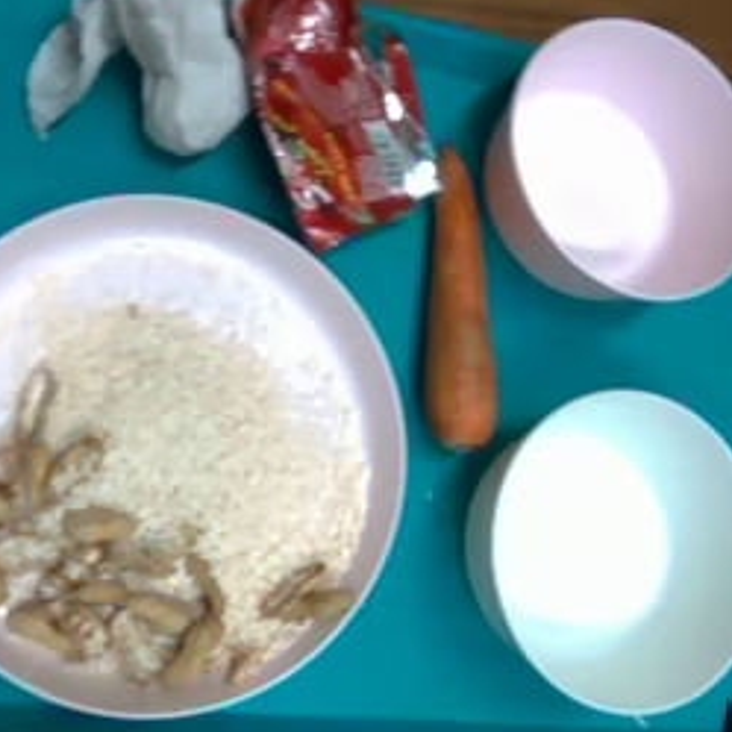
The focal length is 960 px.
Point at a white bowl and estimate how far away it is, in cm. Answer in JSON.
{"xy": [615, 524], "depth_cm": 39.8}
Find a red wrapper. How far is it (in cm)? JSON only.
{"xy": [336, 95], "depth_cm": 38.8}
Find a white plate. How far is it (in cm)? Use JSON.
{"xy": [127, 221], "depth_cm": 35.3}
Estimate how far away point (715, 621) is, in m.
0.367
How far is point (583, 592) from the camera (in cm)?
39.0
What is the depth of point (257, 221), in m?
0.358
